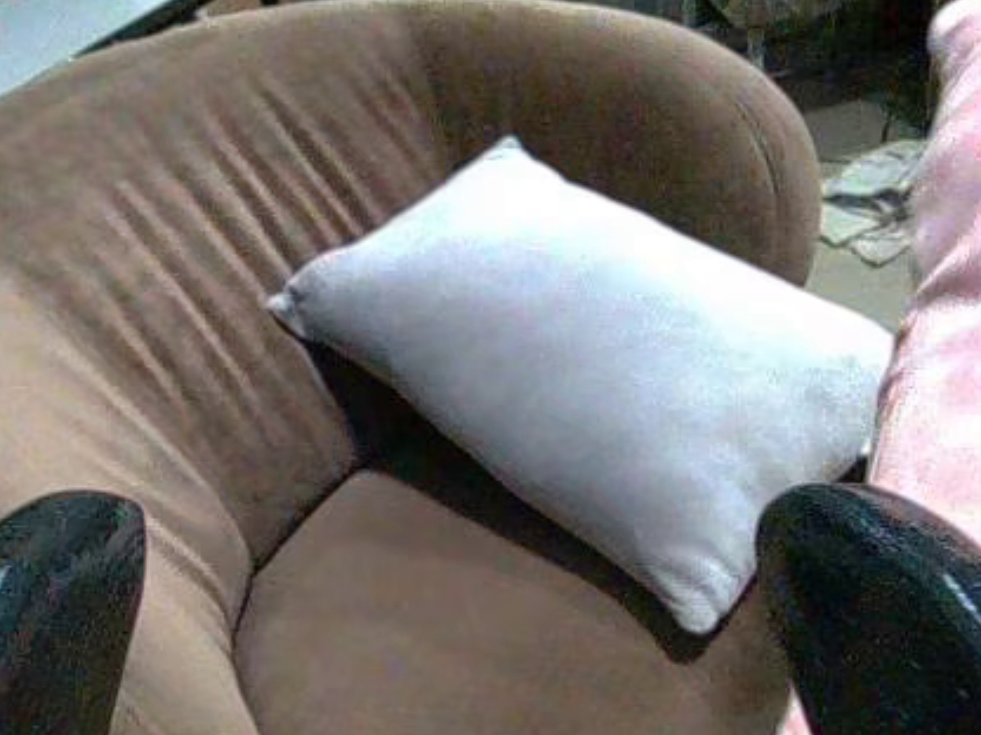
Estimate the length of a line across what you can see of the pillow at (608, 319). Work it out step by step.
True span ≈ 21.7 cm
Opposite edges: (492, 473), (676, 231)
Apparent span = √((676 - 492)² + (473 - 231)²) = 304 px
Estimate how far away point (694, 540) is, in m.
0.549
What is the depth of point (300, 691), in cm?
65.0
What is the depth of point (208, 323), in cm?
73.8
